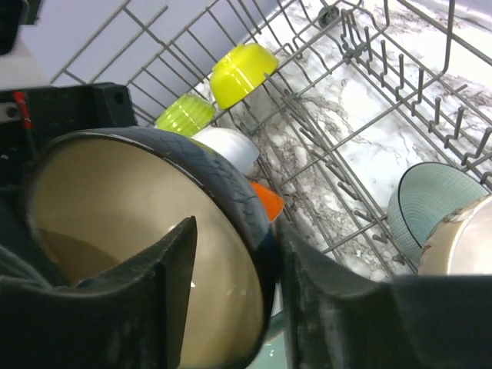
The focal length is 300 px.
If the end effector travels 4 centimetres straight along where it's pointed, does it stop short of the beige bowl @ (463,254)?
nope
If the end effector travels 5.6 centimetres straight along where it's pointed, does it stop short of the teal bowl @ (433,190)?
yep
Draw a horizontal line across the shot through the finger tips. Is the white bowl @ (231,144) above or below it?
above
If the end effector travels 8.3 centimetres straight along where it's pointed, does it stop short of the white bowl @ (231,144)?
yep
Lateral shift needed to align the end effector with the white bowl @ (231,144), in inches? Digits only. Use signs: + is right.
-0.5
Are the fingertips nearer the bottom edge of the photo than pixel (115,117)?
yep
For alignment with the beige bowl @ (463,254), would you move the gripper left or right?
right
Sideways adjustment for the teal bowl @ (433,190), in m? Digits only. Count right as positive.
+0.193
